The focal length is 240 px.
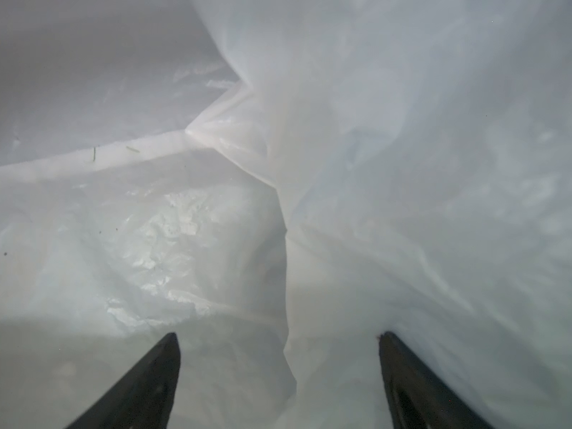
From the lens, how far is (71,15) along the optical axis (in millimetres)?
151

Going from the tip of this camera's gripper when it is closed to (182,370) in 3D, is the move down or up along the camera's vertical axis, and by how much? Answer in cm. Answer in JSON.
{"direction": "down", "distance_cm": 3.6}

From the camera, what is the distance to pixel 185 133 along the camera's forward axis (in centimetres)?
14.9

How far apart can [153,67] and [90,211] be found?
0.093 metres

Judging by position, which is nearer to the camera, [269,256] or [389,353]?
[389,353]

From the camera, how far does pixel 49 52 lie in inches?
5.80

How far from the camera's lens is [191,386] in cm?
13.9

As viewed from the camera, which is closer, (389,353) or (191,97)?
(389,353)

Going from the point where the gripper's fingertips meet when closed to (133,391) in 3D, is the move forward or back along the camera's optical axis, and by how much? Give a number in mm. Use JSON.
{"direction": "back", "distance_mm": 29}

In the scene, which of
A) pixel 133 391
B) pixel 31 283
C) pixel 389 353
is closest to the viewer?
pixel 133 391

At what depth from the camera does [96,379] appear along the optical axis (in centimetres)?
13.5

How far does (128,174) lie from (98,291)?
6.6 cm

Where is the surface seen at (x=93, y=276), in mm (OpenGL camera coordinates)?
(-113, -34, -139)

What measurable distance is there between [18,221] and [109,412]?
14.4cm

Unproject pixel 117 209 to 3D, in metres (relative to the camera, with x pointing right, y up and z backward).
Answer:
(-0.102, 0.003, -0.142)

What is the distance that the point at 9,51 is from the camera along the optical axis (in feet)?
0.478

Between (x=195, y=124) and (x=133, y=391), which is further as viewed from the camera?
(x=195, y=124)

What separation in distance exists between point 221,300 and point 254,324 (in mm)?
24

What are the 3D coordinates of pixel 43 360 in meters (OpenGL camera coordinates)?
(-0.137, -0.077, -0.134)

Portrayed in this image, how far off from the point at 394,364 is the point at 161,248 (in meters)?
0.129

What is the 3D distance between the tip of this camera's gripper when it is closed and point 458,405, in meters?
0.057

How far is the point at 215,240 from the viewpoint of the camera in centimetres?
14.6

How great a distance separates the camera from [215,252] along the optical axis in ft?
0.476

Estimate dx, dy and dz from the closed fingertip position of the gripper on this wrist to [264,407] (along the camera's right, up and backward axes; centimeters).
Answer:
(-0.9, -5.6, -4.5)

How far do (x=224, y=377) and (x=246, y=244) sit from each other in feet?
0.236

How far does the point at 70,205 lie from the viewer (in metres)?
0.141

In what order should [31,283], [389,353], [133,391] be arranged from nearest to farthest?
1. [133,391]
2. [389,353]
3. [31,283]
